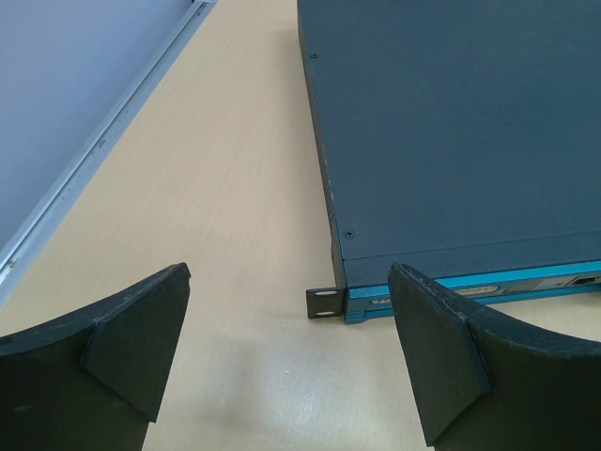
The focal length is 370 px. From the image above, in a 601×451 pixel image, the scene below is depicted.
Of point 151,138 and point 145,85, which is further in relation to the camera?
point 145,85

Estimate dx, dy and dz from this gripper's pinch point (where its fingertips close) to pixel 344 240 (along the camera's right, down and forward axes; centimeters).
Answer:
(2.6, -1.2, 3.2)

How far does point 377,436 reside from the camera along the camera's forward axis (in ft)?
0.58

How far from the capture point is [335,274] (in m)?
0.20

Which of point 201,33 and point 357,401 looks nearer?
point 357,401

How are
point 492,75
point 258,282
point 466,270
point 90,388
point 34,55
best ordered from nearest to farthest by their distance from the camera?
point 90,388, point 466,270, point 258,282, point 492,75, point 34,55

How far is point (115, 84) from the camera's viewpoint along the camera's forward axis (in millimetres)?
358

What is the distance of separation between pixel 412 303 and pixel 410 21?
0.796 feet

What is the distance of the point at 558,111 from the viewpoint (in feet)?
0.73

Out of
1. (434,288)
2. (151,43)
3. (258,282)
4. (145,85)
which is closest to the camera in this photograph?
(434,288)

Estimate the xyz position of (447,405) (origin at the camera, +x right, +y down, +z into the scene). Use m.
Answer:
(0.037, 0.045, 0.094)

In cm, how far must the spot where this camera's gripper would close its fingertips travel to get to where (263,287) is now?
7.4

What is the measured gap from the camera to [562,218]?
0.18 m

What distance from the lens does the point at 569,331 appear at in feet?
0.64

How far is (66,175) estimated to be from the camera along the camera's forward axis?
306 millimetres

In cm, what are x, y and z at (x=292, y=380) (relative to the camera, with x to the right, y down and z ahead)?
(-0.6, 7.8, 19.2)

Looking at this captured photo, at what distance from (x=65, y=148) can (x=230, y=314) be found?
22.9 centimetres

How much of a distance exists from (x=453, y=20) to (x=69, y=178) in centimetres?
32.9

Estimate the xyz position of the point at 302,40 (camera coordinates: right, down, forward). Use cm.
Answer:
(0.0, -14.4, 27.7)

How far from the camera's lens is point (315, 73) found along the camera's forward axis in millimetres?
249

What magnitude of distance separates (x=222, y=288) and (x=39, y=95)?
229 mm

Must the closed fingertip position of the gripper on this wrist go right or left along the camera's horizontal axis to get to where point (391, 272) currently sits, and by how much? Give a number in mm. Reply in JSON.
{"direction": "right", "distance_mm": 44}

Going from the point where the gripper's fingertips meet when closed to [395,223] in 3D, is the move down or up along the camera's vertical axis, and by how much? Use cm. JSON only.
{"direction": "up", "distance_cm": 2.0}

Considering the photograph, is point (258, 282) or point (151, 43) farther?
point (151, 43)

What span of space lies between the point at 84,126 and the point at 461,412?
368 millimetres

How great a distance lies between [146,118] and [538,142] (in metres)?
0.28

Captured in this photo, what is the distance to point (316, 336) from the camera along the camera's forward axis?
0.20m
